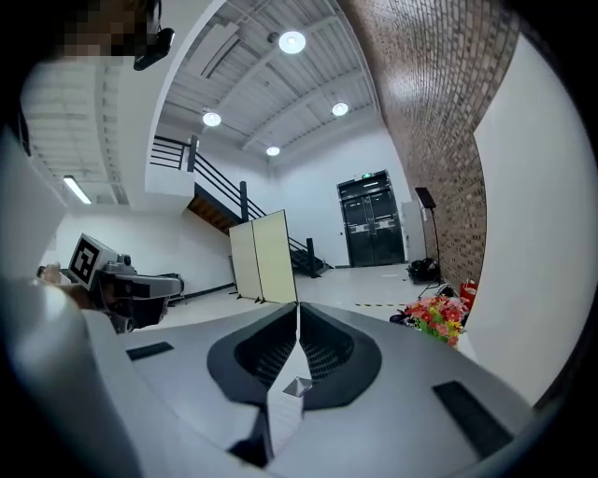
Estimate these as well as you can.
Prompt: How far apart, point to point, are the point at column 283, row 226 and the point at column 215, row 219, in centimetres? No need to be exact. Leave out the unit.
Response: 281

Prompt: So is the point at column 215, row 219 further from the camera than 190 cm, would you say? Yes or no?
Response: Yes.

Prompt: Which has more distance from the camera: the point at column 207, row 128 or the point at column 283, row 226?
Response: point at column 207, row 128

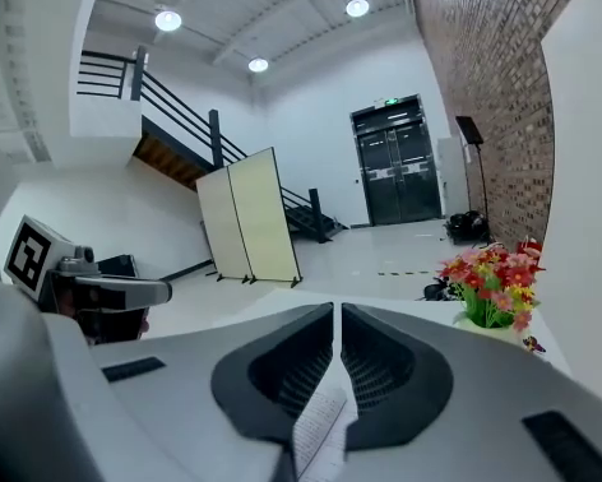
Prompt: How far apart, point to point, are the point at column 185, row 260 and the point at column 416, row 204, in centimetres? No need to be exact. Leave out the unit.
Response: 579

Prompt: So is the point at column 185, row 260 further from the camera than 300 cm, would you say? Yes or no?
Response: Yes.

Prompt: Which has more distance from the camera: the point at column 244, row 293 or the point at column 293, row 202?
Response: point at column 293, row 202

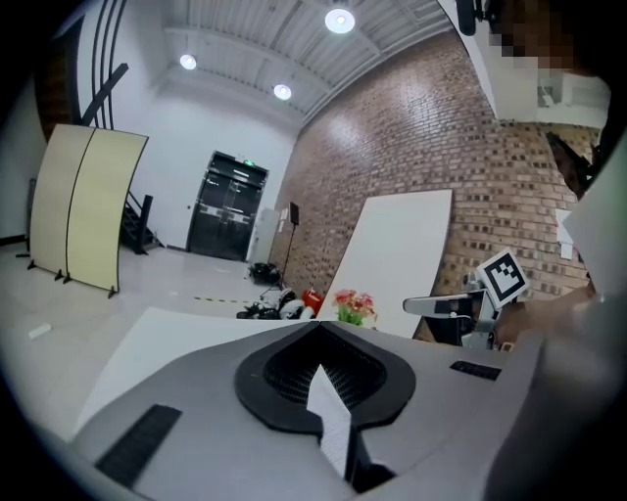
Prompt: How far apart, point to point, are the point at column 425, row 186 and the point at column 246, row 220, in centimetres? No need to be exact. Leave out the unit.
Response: 493

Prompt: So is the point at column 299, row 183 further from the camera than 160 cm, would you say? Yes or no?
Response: Yes.

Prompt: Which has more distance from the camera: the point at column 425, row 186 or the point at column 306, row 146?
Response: point at column 306, row 146

